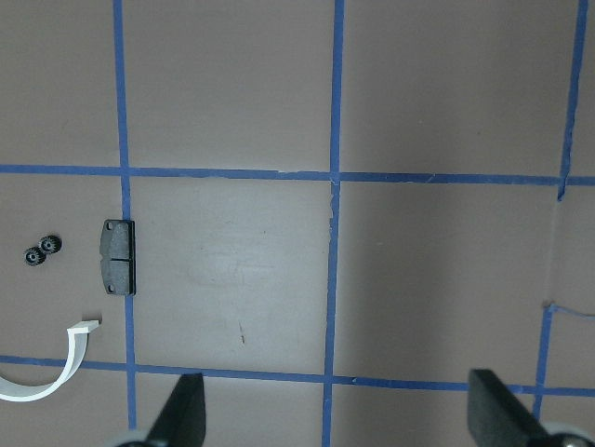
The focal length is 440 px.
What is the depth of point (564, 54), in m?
0.433
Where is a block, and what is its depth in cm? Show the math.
Pixel: (117, 258)
Endpoints: (117, 220), (117, 294)
Size in pixels = 294 - 220 = 74 px
Physical size ≈ 8.8 cm
Distance = focal length × physical size / size in pixels = 440 × 8.8 / 74 = 52.3 cm
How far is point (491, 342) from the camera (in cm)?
50.4
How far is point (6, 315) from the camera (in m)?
0.532
